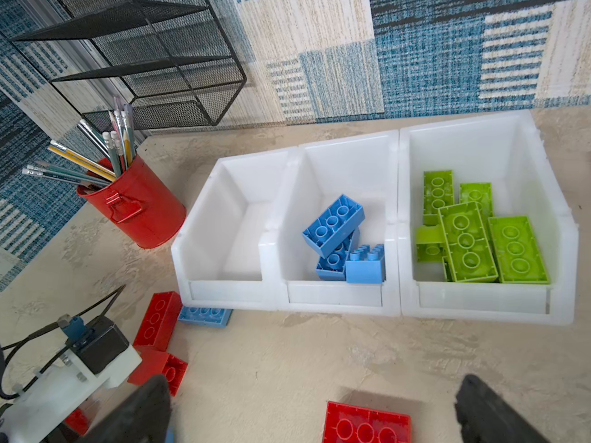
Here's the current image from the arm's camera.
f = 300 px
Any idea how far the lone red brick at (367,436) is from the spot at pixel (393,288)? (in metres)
It comes to 0.106 metres.
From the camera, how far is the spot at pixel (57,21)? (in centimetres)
Roughly 64.4 centimetres.
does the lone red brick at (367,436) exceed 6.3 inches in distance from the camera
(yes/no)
Yes.
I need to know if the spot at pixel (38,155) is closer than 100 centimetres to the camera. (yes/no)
Yes.
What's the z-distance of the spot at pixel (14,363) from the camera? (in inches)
Somewhere near 17.5 inches.
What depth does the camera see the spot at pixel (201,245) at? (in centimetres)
The camera is 37.2 centimetres from the spot at pixel (201,245).
